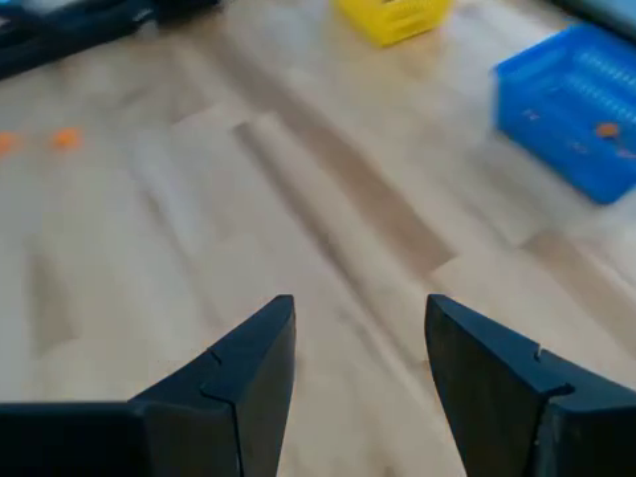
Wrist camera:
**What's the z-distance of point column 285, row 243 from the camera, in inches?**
13.6 inches

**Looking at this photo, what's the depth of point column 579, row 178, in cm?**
34.9 centimeters

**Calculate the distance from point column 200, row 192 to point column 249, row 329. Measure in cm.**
31.5 centimeters

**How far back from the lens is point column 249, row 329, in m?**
0.084 meters

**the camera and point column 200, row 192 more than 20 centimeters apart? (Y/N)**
Y

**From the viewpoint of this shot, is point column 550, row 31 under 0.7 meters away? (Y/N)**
Y

